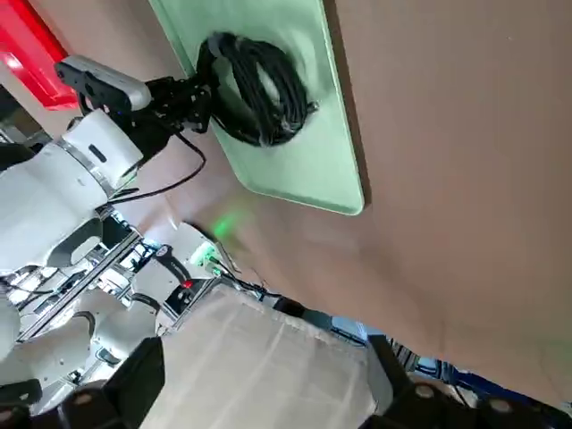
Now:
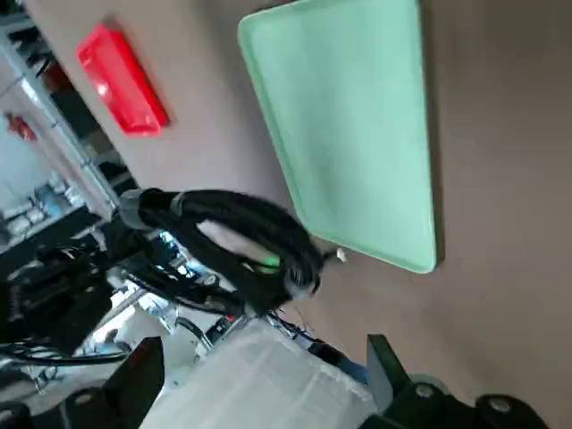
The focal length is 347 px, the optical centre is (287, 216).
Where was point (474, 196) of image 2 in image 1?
[386, 136]
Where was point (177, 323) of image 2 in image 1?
[133, 300]
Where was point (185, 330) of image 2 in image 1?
[142, 304]
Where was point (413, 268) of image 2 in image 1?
[345, 212]
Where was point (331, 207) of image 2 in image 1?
[265, 163]
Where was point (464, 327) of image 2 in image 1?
[395, 260]
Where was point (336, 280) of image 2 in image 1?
[282, 234]
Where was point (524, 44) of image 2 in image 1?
out of view
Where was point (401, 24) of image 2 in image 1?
out of view
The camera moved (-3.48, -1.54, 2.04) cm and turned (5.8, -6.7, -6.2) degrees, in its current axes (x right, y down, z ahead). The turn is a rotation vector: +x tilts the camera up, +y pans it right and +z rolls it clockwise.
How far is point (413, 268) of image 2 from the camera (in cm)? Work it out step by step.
Match in image 1: (345, 212)
Lens distortion: small
With the camera's turn undone = (345, 212) rotated by (-5.8, 6.7, 6.2) degrees = (386, 256)
Disparity in x = 386 - 413 = -27 px
Pixels from centre = 386 - 287 = 99 px
Depth = (focal length · move right - pixels from centre · move ahead) / disparity = (347 · (-3.48) - 99 · 2.04) / (-27) = (-1207.56 - 201.96) / (-27) = -1409.52 / (-27) = 52.2 cm
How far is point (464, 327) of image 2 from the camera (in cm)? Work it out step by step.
Match in image 1: (395, 260)
Lens distortion: small
With the camera's turn undone = (395, 260) rotated by (-5.8, 6.7, 6.2) degrees = (436, 314)
Disparity in x = 436 - 464 = -28 px
Pixels from centre = 436 - 287 = 149 px
Depth = (focal length · move right - pixels from centre · move ahead) / disparity = (347 · (-3.48) - 149 · 2.04) / (-28) = (-1207.56 - 303.96) / (-28) = -1511.52 / (-28) = 54.0 cm
